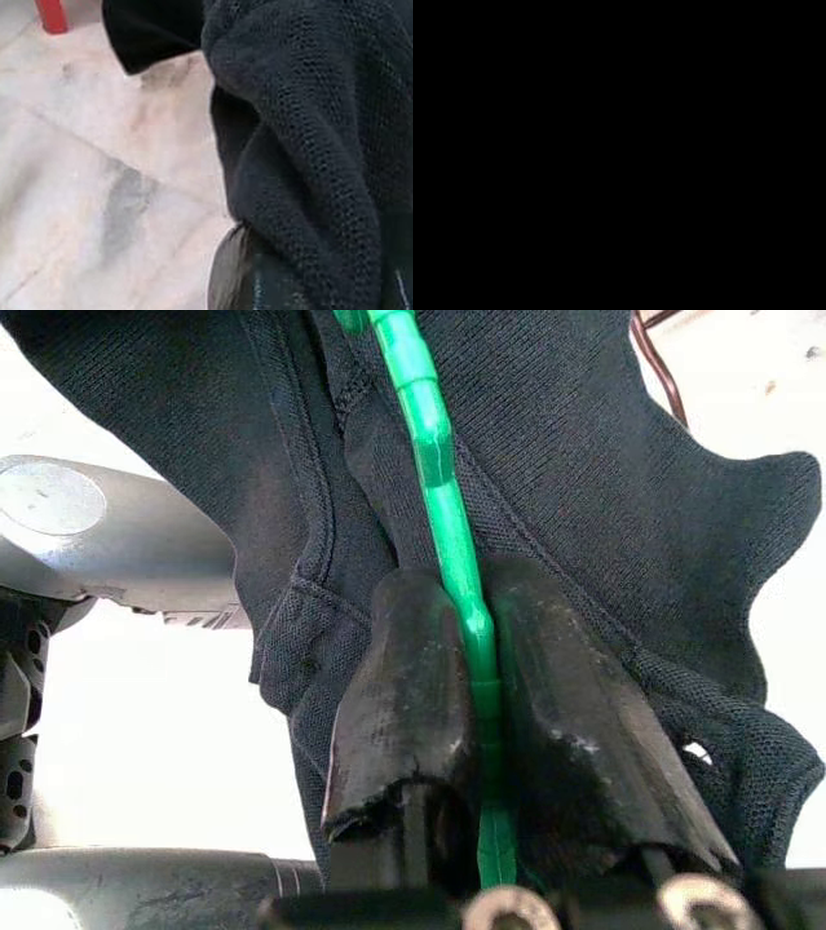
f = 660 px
[INFO] camera range to the spot at pixel <261, 170>: 8 cm
[INFO] which nearer the spot at pixel <7, 225> vs the spot at pixel <393, 291>: the spot at pixel <393, 291>
[INFO] deeper object, the spot at pixel <34, 201> vs the spot at pixel <259, 68>: the spot at pixel <34, 201>
[INFO] the spot at pixel <95, 270> depth from viewpoint: 104 cm
[INFO] distance camera to the spot at pixel <3, 130>: 126 cm
[INFO] the spot at pixel <7, 225> ↔ the spot at pixel <259, 68> distance: 111 cm
[INFO] the spot at pixel <3, 130>–the spot at pixel <34, 201> distance: 19 cm
